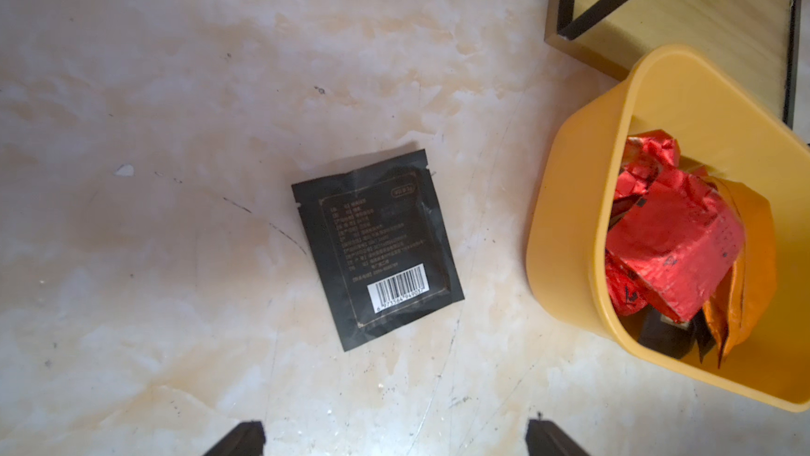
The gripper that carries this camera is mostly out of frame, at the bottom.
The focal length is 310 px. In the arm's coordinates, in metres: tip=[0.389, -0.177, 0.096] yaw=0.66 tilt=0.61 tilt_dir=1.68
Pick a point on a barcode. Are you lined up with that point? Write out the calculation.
Barcode: at (399, 288)
Where the gripper would land if lowered straight down: (340, 364)
Error right in the picture ≈ 0.033 m
Error up in the picture ≈ 0.039 m
Picture right, in the arm's axes = (cos(yaw), sin(yaw)) = (cos(0.66), sin(0.66)) = (0.790, 0.613)
Picture up, in the arm's axes = (-sin(yaw), cos(yaw)) = (-0.613, 0.790)
Move = error right * picture right + error up * picture up = 0.033 * (0.790, 0.613) + 0.039 * (-0.613, 0.790) = (0.002, 0.051) m
Target = tip + move = (0.389, -0.177) + (0.002, 0.051) = (0.391, -0.126) m
Length of the move = sqrt(0.002^2 + 0.051^2) = 0.051 m
Lined up (within 0.02 m)? 0.051 >= 0.02, so no
